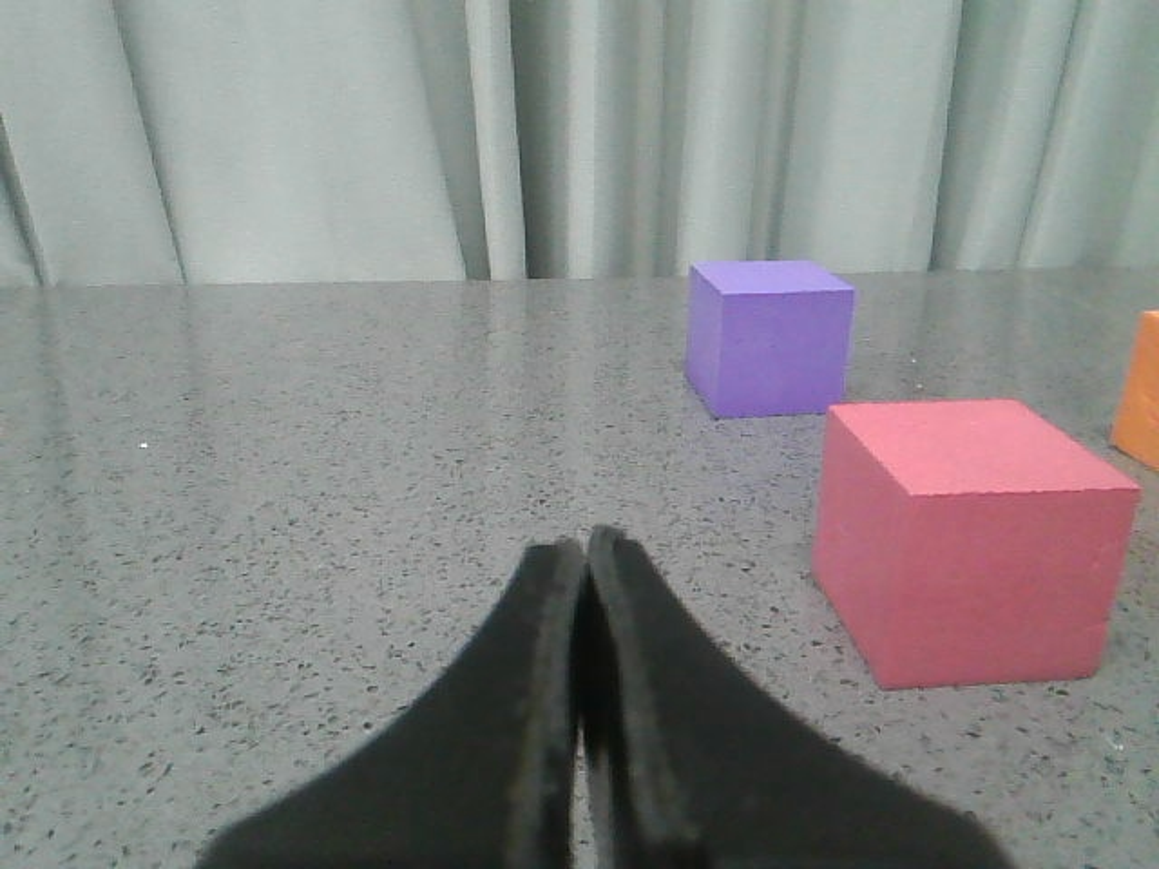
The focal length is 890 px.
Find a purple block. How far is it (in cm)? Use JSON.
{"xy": [770, 324], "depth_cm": 39.6}
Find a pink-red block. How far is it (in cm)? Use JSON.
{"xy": [975, 529], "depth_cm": 22.3}
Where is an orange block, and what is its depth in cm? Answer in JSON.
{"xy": [1132, 435], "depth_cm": 37.3}
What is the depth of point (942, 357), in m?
0.490
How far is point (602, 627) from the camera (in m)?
0.100
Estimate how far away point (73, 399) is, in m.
0.433
